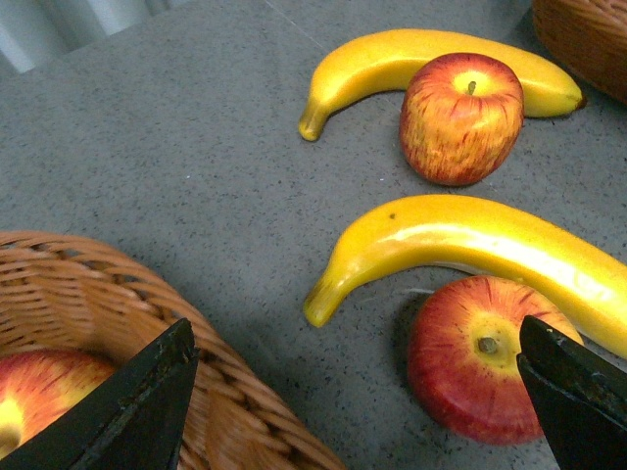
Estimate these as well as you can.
- Identify which of the banana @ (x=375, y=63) and the apple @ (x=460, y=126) is closer to the gripper's fingertips.
- the apple
- Do the gripper's fingertips sit more than 7 centimetres away from the basket @ (x=72, y=293), measured in a straight line?
- yes
